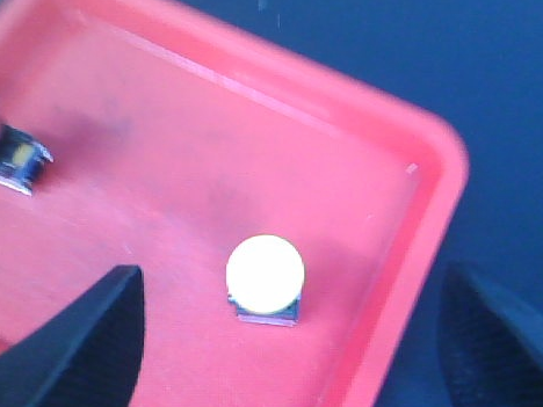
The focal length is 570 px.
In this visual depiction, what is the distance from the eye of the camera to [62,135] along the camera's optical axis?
39.9 centimetres

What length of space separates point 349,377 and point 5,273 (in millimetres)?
217

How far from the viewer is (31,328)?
0.35 meters

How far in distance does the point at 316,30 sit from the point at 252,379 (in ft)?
0.83

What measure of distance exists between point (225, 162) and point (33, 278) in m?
0.14

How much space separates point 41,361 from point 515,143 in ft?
1.24

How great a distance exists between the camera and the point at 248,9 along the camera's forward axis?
0.44 metres

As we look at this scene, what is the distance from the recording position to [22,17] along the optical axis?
40.2cm

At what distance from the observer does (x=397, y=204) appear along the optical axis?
37.9 centimetres

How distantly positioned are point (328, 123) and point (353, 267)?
101 millimetres

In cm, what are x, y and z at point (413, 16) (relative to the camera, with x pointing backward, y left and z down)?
(-43.3, -11.0, -14.4)

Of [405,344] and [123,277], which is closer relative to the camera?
[123,277]

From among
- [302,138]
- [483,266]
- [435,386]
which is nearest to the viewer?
[435,386]

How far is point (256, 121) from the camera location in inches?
15.78

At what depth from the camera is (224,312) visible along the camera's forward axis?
0.36 m

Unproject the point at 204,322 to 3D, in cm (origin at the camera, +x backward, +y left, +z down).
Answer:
(-35.4, 4.0, 7.1)

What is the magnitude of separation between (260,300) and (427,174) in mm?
153

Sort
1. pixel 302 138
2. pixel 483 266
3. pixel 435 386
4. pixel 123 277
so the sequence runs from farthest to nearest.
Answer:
1. pixel 302 138
2. pixel 483 266
3. pixel 435 386
4. pixel 123 277

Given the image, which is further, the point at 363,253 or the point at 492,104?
the point at 492,104

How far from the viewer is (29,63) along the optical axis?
41.7cm

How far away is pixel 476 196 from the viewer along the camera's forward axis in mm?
382

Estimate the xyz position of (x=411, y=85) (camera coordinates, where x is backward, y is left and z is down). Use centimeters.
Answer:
(-41.2, -10.2, -8.6)
